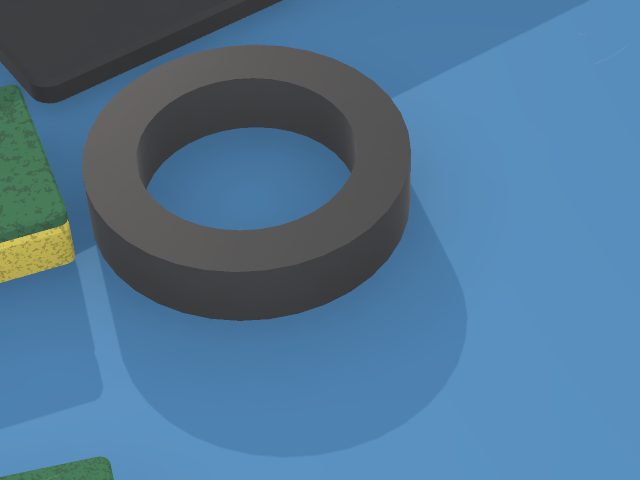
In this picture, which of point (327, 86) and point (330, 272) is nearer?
point (330, 272)

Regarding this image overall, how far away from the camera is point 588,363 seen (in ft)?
1.810

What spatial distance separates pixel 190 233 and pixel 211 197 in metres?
0.047

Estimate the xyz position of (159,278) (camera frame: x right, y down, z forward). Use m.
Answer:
(-0.053, 0.013, 0.564)

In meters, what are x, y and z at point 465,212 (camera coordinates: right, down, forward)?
(0.051, -0.010, 0.600)

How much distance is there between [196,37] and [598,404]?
22.6 centimetres

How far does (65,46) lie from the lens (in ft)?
2.133

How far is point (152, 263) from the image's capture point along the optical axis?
0.560m

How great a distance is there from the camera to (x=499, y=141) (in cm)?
62.5

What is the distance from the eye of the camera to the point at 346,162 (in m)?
0.616

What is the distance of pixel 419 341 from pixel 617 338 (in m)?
0.065

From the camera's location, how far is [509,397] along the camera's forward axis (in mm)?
543

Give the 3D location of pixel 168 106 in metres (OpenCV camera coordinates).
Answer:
(-0.054, -0.047, 0.609)

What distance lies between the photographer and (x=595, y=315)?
1.856 feet

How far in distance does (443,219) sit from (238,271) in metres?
0.086

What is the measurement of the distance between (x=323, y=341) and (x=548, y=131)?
0.129 metres

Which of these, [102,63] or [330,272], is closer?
[330,272]

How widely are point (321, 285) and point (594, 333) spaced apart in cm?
9.1

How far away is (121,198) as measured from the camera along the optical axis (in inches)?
22.66

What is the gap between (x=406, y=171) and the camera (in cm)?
58.1

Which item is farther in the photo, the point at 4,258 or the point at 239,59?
the point at 239,59
